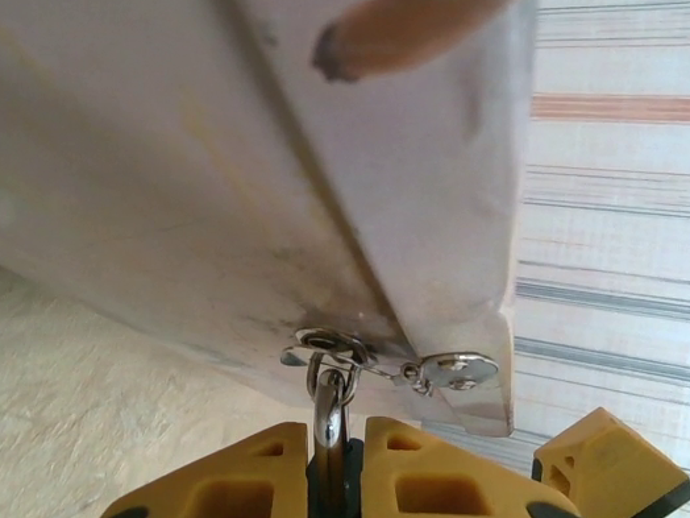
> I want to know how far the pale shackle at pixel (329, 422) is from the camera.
8.0 centimetres.
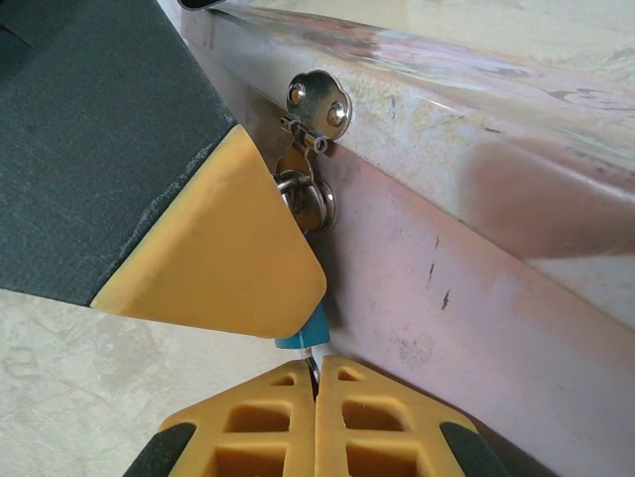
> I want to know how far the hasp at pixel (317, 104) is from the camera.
8.3 centimetres.
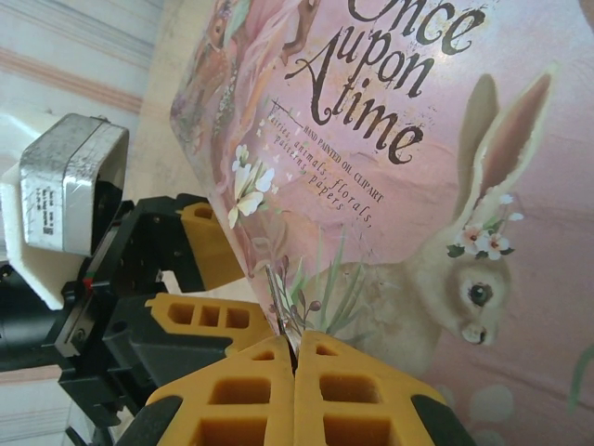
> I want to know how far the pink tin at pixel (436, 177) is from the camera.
8.9 centimetres.
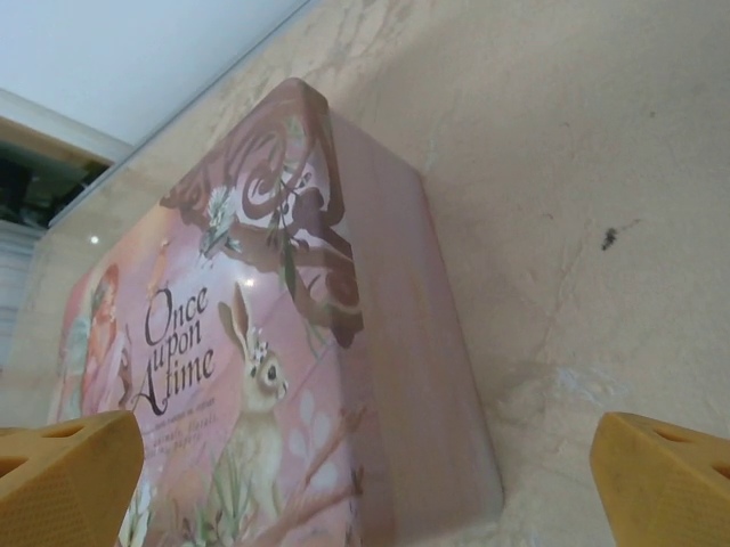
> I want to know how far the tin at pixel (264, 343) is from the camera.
14.8 centimetres.
